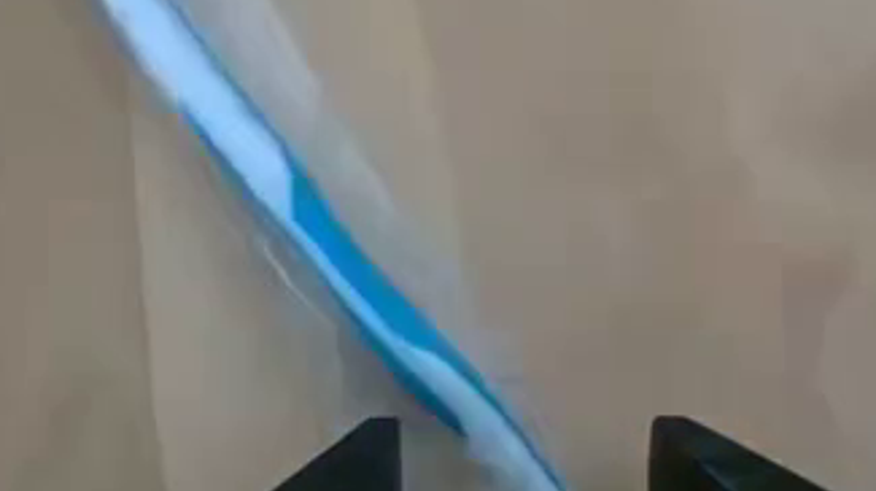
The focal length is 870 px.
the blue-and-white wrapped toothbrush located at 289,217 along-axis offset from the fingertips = 25mm
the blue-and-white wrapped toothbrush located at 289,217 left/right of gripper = left
